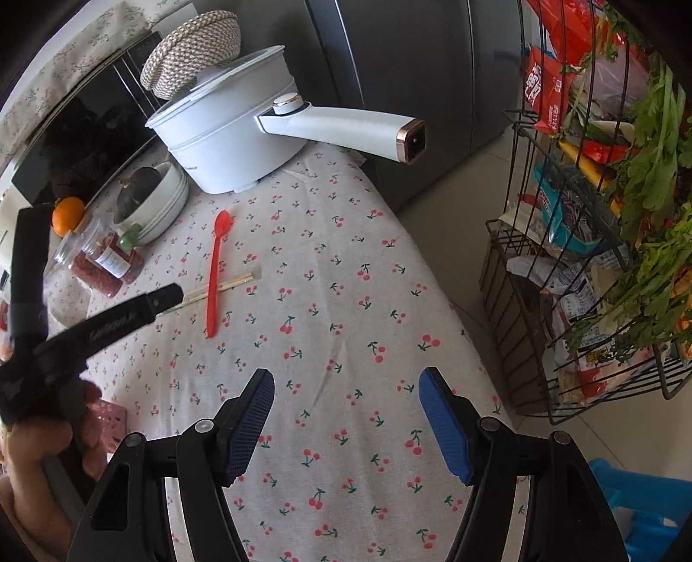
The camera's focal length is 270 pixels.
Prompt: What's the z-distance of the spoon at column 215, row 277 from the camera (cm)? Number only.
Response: 28.1

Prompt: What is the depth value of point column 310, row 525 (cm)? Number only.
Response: 15.0

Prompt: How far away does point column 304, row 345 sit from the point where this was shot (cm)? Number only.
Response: 22.5

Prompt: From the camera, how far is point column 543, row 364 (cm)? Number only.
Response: 25.6

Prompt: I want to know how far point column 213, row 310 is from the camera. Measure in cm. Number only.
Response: 26.2

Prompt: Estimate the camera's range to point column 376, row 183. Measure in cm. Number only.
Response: 52.3

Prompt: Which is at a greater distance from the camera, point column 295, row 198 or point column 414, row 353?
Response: point column 295, row 198

